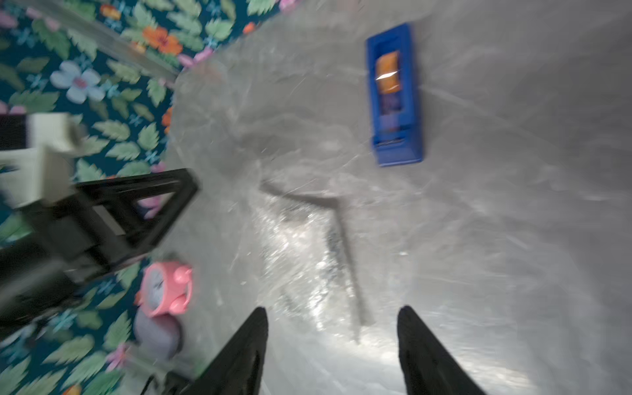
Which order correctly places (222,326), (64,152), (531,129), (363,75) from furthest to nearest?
(222,326)
(363,75)
(531,129)
(64,152)

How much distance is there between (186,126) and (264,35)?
324 millimetres

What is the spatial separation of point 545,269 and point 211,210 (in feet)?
1.797

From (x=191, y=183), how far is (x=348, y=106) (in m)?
0.258

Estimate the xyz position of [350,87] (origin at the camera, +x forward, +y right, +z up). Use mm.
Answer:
(365, 54, 166)

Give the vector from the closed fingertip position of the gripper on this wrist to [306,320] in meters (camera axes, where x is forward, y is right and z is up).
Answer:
(0.242, -0.018, -0.128)

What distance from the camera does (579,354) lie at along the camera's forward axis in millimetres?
202

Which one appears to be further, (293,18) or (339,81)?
(293,18)

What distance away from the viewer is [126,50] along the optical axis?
0.631 m

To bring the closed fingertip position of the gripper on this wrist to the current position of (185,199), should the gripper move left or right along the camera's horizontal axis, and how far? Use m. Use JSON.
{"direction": "left", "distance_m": 0.129}

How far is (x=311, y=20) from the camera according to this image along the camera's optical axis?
43.5cm

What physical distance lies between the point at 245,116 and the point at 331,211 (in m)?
0.305

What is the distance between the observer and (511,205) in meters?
0.243

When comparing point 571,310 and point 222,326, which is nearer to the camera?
point 571,310

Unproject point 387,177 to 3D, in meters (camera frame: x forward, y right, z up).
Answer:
(0.312, 0.098, 0.023)

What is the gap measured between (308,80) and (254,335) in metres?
0.416

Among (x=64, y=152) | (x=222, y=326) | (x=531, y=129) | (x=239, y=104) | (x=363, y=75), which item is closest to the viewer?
(x=64, y=152)

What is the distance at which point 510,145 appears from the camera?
9.86 inches

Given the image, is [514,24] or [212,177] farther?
[212,177]

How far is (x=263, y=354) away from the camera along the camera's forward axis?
9.2 cm

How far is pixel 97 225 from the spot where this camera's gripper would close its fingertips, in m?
0.187

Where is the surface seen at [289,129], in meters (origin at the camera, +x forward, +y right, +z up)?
(0.418, -0.055, 0.116)

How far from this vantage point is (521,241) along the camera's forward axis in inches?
9.21

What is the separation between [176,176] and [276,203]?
20.2cm

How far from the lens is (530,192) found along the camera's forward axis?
23.6 cm

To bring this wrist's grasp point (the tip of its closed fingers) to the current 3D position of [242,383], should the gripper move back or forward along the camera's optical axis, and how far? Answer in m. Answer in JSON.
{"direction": "back", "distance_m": 0.022}

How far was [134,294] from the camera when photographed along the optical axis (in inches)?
24.67
